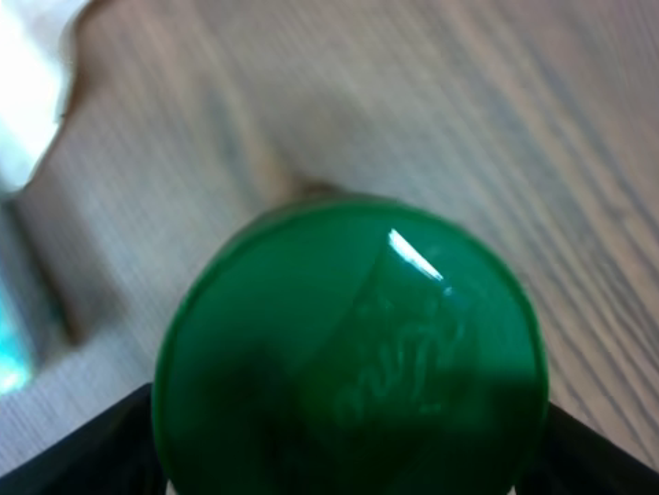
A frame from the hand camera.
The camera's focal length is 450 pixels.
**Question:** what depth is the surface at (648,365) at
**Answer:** 167 mm

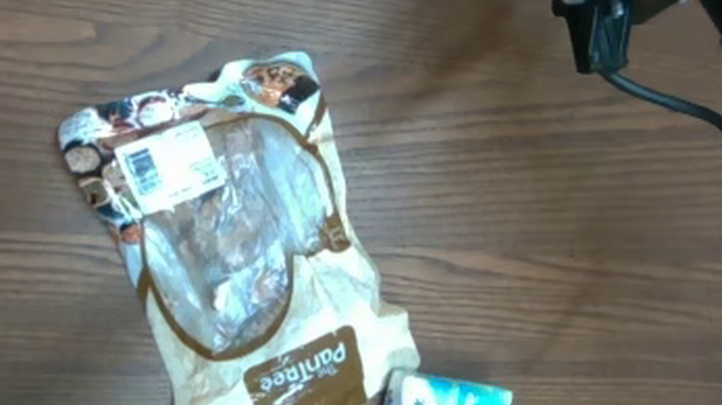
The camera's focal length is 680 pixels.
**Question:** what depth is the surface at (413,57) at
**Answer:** 450 mm

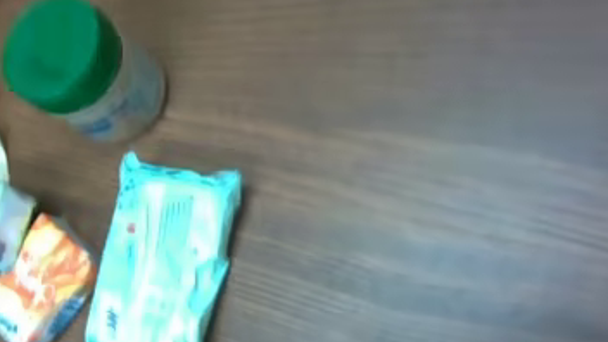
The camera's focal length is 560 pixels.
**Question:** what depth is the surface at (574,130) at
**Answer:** 300 mm

